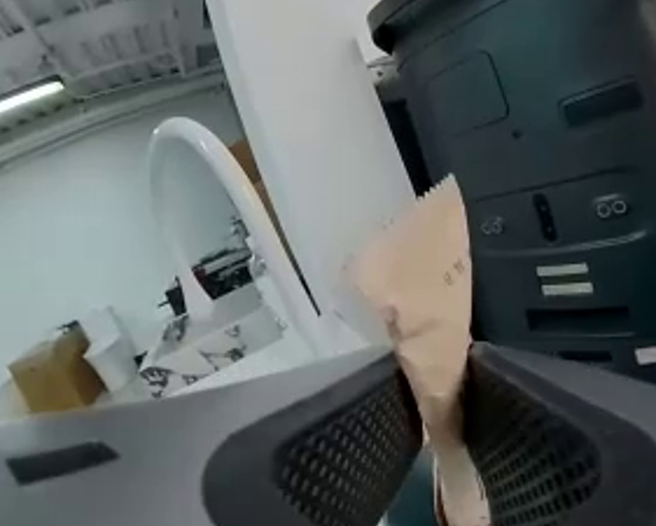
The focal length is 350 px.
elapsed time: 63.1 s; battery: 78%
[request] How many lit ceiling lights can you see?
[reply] Just one.
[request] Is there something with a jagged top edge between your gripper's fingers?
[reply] Yes, a tan, wrapper-like item with a jagged top edge is between them.
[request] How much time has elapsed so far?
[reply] 63.1 seconds
[request] In terms of distance from the camera, by what margin does pixel (360, 183) exceed the spot at (568, 150) in mm? No need to be exact.
[reply] 226mm more distance.
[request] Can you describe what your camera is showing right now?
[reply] My gripper's dark, textured fingers are holding a tan, paper-like packet in front of a large dark plastic object, with a white curved shape, some boxes and a pale wall off to the left.
